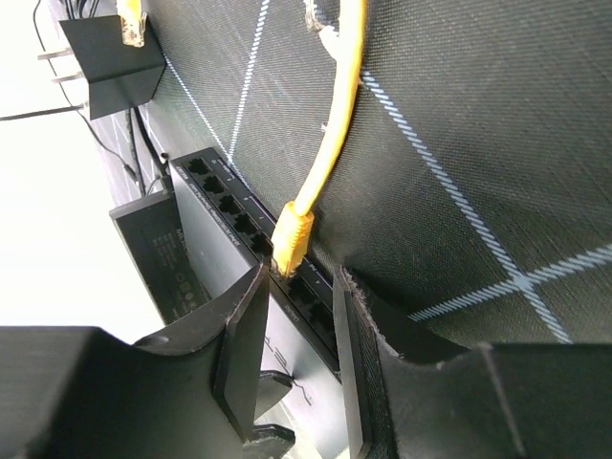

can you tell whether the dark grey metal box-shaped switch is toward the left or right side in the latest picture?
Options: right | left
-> left
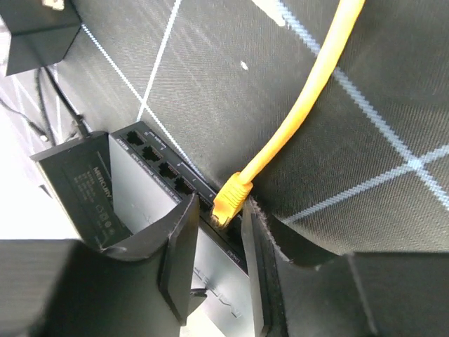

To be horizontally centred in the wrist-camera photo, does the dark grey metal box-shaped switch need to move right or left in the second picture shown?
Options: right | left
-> right
